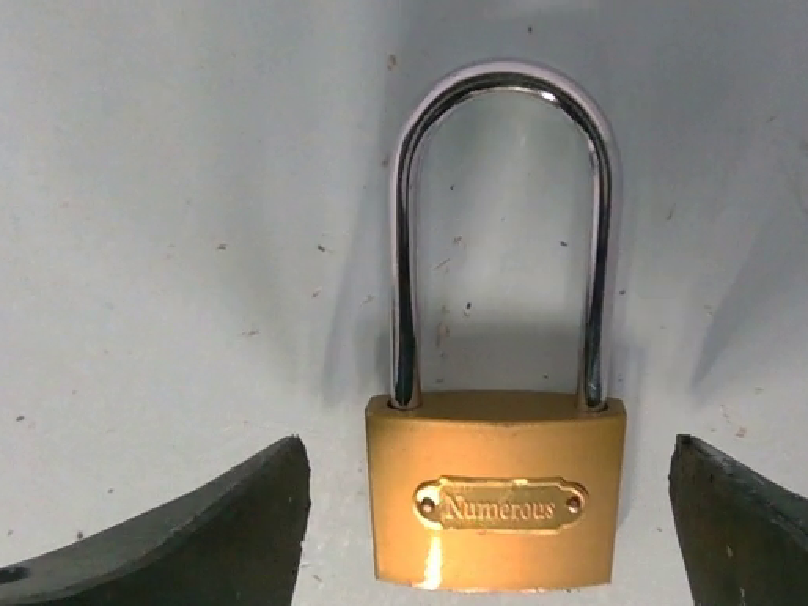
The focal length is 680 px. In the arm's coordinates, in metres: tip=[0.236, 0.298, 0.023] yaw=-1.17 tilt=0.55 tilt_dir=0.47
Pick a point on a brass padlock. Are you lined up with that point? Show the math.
Brass padlock: at (494, 463)
Spot straight below the gripper: (490, 453)
Offset right in the image: about 0.001 m
Offset up in the image: about 0.000 m
Image right, in the arm's axes = (cos(yaw), sin(yaw)) = (cos(-1.17), sin(-1.17)) = (0.390, -0.921)
Image up, in the arm's axes = (-sin(yaw), cos(yaw)) = (0.921, 0.390)
Move = offset right * image right + offset up * image up = 0.001 * (0.390, -0.921) + 0.000 * (0.921, 0.390) = (0.000, -0.001) m
Target = tip + move = (0.236, 0.298) + (0.000, -0.001) = (0.236, 0.297) m
Length of the move = sqrt(0.000^2 + (-0.001)^2) = 0.001 m
Lined up (within 0.02 m)? 0.001 < 0.02, so yes
